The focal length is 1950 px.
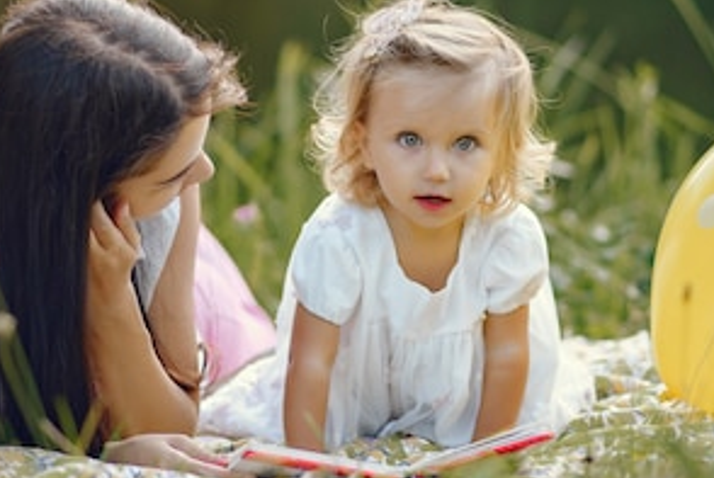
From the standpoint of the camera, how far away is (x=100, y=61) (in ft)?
7.86

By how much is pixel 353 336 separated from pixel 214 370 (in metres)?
0.40

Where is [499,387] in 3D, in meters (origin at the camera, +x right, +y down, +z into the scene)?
(0.19, 0.20, 2.64)

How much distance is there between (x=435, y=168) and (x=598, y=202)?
185 centimetres

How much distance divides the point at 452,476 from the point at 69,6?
77 centimetres

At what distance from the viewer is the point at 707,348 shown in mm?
2512

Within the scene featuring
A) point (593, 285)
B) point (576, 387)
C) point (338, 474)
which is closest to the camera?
point (338, 474)

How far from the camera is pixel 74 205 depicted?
2.40 m

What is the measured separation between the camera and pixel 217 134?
4306 mm

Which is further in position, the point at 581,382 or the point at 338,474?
the point at 581,382

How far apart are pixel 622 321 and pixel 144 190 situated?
126cm

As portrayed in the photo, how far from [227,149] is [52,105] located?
65.6 inches

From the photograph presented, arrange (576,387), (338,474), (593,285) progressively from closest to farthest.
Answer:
(338,474), (576,387), (593,285)

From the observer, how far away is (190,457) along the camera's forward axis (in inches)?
97.6

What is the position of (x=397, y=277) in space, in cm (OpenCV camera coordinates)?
(5, 5, 264)

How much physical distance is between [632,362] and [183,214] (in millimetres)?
767

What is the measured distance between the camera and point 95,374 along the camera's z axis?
2559mm

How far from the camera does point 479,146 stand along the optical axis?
2.53 metres

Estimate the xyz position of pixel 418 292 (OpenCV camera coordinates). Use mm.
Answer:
(84, 72, 2632)

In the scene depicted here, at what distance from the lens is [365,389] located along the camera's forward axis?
271cm

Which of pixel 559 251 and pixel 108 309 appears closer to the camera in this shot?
pixel 108 309

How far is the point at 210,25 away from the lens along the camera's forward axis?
970 cm

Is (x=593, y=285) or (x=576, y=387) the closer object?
(x=576, y=387)
